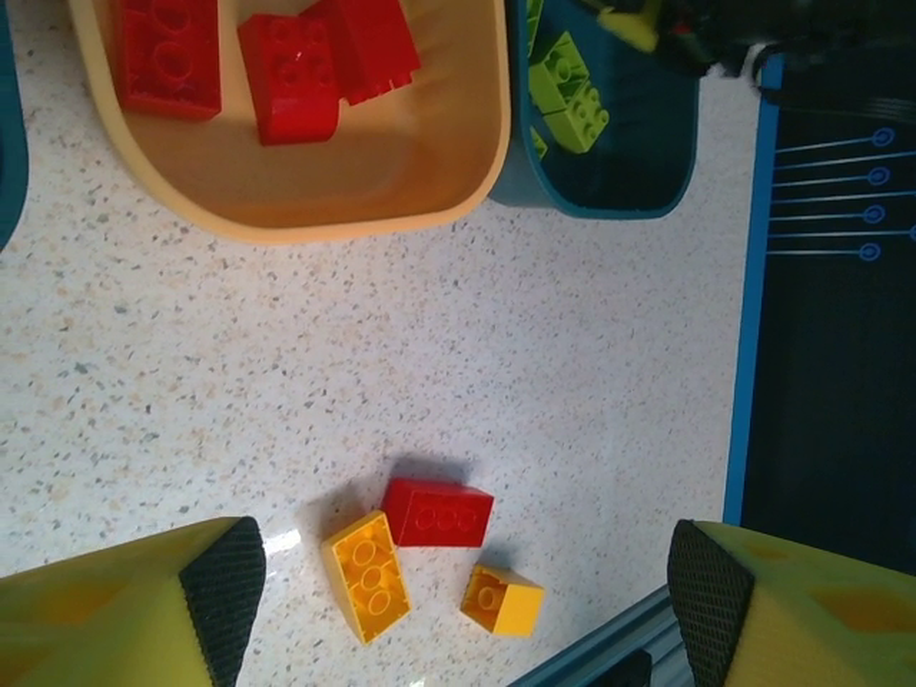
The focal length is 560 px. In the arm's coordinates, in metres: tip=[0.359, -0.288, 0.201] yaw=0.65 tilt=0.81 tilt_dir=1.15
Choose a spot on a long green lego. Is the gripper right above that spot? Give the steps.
Long green lego: pixel (558, 78)
Spot straight below the gripper: (164, 384)
Error right in the image ≈ 0.214 m
Error up in the image ≈ 0.163 m
Image right, in the arm's axes = (cos(yaw), sin(yaw)) = (cos(0.65), sin(0.65)) = (0.796, 0.605)
Image up, in the arm's axes = (-sin(yaw), cos(yaw)) = (-0.605, 0.796)
Move = error right * image right + error up * image up = 0.214 * (0.796, 0.605) + 0.163 * (-0.605, 0.796) = (0.072, 0.259) m
Target = tip + move = (0.359, -0.288) + (0.072, 0.259) = (0.431, -0.029) m
Length of the move = sqrt(0.072^2 + 0.259^2) = 0.269 m
Lined up (within 0.02 m)? 0.269 >= 0.02, so no
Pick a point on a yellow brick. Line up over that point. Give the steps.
Yellow brick: pixel (501, 601)
Spot straight below the gripper: (164, 384)
Error right in the image ≈ 0.174 m
Error up in the image ≈ -0.153 m
Image right, in the arm's axes = (cos(yaw), sin(yaw)) = (cos(0.65), sin(0.65)) = (0.796, 0.605)
Image up, in the arm's axes = (-sin(yaw), cos(yaw)) = (-0.605, 0.796)
Move = error right * image right + error up * image up = 0.174 * (0.796, 0.605) + (-0.153) * (-0.605, 0.796) = (0.231, -0.017) m
Target = tip + move = (0.359, -0.288) + (0.231, -0.017) = (0.590, -0.305) m
Length of the move = sqrt(0.231^2 + (-0.017)^2) = 0.232 m
Lined up already (within 0.02 m)? 0.232 >= 0.02, so no
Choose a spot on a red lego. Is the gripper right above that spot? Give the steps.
Red lego: pixel (431, 514)
Spot straight below the gripper: (164, 384)
Error right in the image ≈ 0.124 m
Error up in the image ≈ -0.084 m
Image right, in the arm's axes = (cos(yaw), sin(yaw)) = (cos(0.65), sin(0.65)) = (0.796, 0.605)
Image up, in the arm's axes = (-sin(yaw), cos(yaw)) = (-0.605, 0.796)
Move = error right * image right + error up * image up = 0.124 * (0.796, 0.605) + (-0.084) * (-0.605, 0.796) = (0.150, 0.008) m
Target = tip + move = (0.359, -0.288) + (0.150, 0.008) = (0.509, -0.280) m
Length of the move = sqrt(0.150^2 + 0.008^2) = 0.150 m
Lined up (within 0.02 m)? 0.150 >= 0.02, so no
